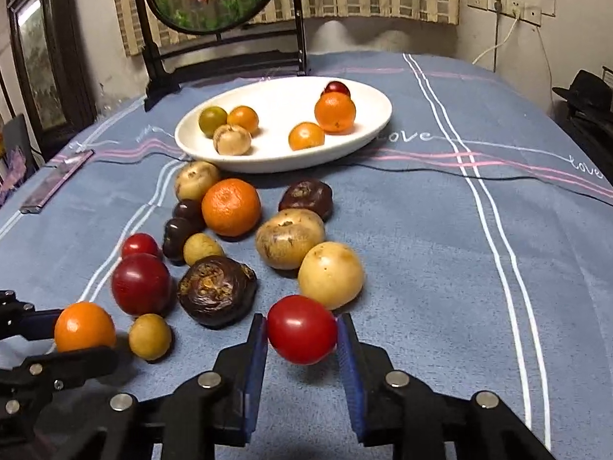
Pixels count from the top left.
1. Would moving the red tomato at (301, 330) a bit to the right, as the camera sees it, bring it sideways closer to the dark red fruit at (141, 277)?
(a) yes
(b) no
b
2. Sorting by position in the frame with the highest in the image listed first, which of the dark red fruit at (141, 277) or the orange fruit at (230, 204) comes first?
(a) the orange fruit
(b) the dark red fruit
a
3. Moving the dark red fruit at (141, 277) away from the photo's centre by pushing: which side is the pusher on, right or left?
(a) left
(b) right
b
